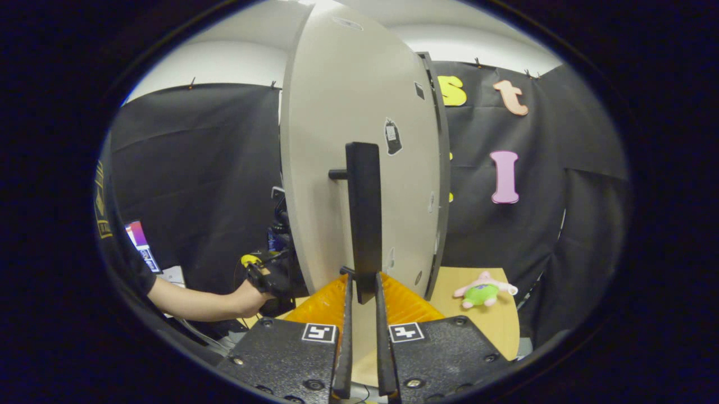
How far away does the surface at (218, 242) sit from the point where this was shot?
Approximately 80.1 cm.

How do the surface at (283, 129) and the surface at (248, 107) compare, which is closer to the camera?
the surface at (283, 129)

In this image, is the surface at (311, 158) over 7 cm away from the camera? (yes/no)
yes

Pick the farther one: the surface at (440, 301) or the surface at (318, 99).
The farther one is the surface at (440, 301).

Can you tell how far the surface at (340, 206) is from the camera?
Somewhere near 15.4 cm.

